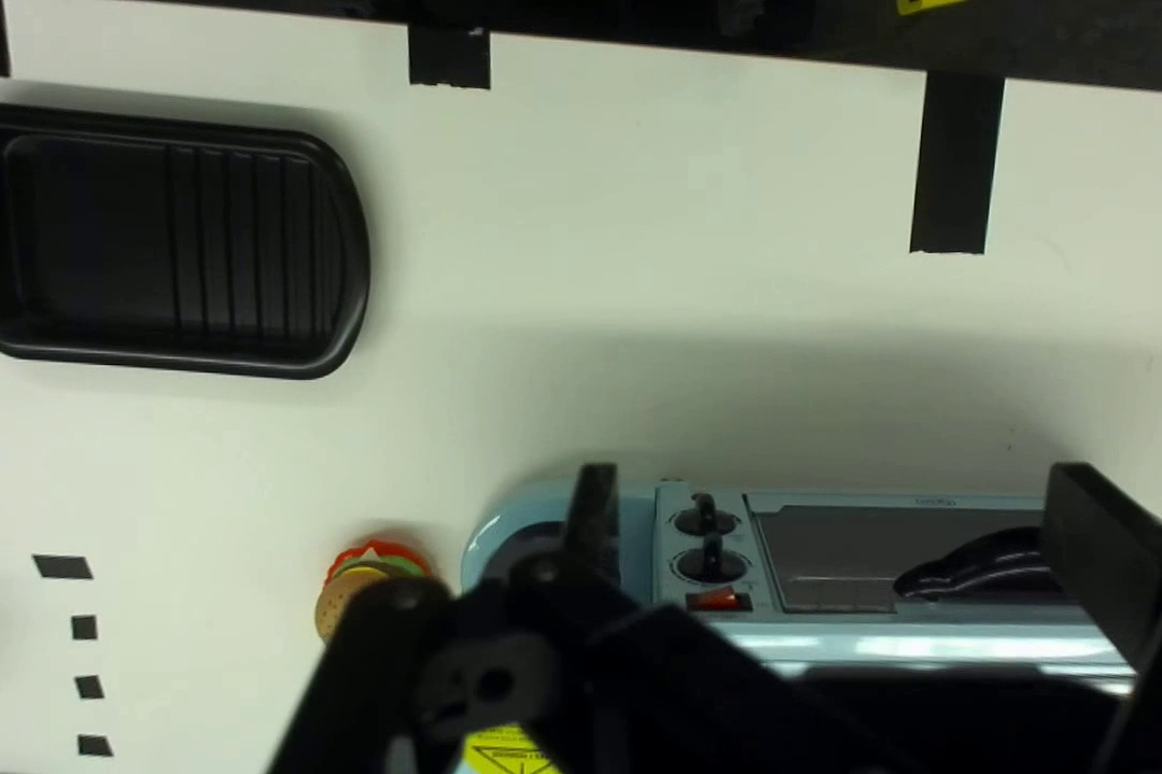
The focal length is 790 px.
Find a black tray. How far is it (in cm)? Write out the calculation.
Position in the image: (89, 237)
Edge pixels: (162, 367), (181, 122)
Size in pixels = sqrt((181 - 162)**2 + (367 - 122)**2) = 246 px
Actual size ~ 15.2 cm
Depth = focal length * actual size / size in pixels = 790 * 15.2 / 246 = 48.8 cm
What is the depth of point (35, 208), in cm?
49.4
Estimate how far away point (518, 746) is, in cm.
36.7
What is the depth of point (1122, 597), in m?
0.132
